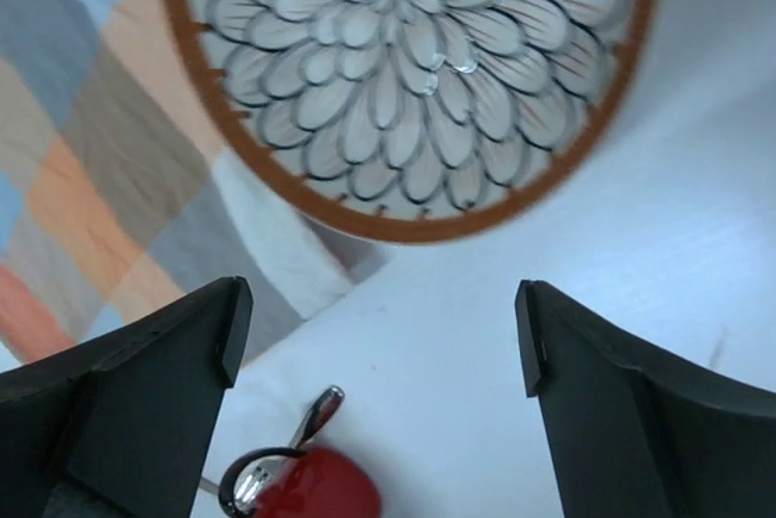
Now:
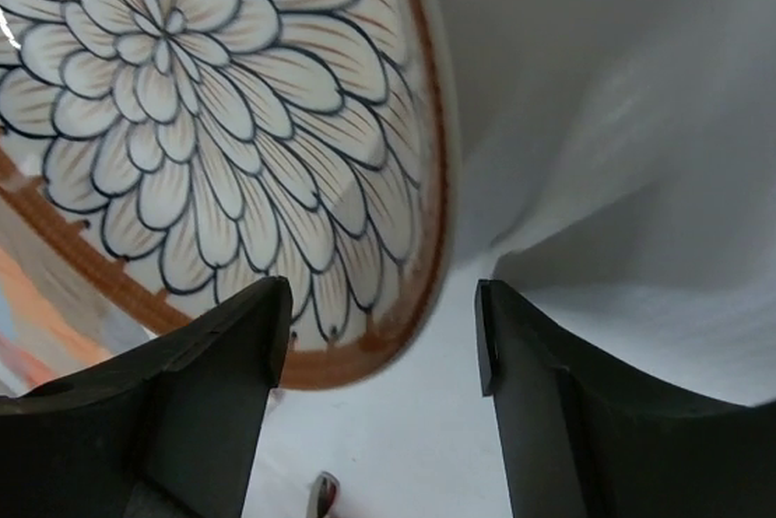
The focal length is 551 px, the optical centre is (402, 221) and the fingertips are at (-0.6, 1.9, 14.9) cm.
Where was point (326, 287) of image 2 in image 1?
[461, 176]
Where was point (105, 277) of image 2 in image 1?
[252, 158]
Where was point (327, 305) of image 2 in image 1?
[461, 186]
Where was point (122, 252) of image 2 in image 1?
[271, 141]
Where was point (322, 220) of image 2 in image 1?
[469, 131]
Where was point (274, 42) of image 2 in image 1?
[486, 5]
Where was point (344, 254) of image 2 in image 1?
[485, 154]
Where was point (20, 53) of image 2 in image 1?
out of view
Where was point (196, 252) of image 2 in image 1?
[336, 151]
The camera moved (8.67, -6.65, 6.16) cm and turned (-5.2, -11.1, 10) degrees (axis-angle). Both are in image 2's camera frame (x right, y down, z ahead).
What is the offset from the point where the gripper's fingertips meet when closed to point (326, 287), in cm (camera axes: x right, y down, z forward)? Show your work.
Match in image 1: (461, 176)
Lens distortion: small
Corrected for the turn = (461, 176) rotated by (5.2, 11.1, -10) degrees = (560, 103)
Disparity in x = 560 - 326 = 234 px
Pixels from centre = 560 - 402 = 158 px
Depth = (focal length * move right - pixels from centre * move ahead) / disparity = (551 * 8.67 - 158 * 6.16) / 234 = (4777.17 - 973.28) / 234 = 3803.89 / 234 = 16.3 cm
Right of the camera = (x - centre x) * depth / focal length = (326 - 402) * 16.3 / 551 = -2.2 cm
Down from the camera = (y - centre y) * depth / focal length = (287 - 221) * 16.3 / 551 = 2.0 cm
From the fingertips = (right, down, depth) - fingertips = (-2.2, 2.0, 16.3) - (-0.6, 1.9, 14.9) = (-1.6, 0.1, 1.4) cm
Between the fingers? maybe
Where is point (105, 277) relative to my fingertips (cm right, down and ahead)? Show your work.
Match in image 1: (252, 158)
Lens distortion: small
Corrected for the turn = (252, 158) rotated by (5.2, 11.1, -10) degrees = (348, 127)
Disparity in x = 348 - 105 = 243 px
Pixels from centre = 348 - 402 = -54 px
Depth = (focal length * move right - pixels from centre * move ahead) / disparity = (551 * 8.67 - (-54) * 6.16) / 243 = (4777.17 - (-332.64)) / 243 = 5109.81 / 243 = 21.0 cm
Right of the camera = (x - centre x) * depth / focal length = (105 - 402) * 21.0 / 551 = -11.3 cm
Down from the camera = (y - centre y) * depth / focal length = (277 - 221) * 21.0 / 551 = 2.1 cm
From the fingertips = (right, down, depth) - fingertips = (-11.3, 2.1, 21.0) - (-0.6, 1.9, 14.9) = (-10.7, 0.2, 6.1) cm
Between the fingers? no
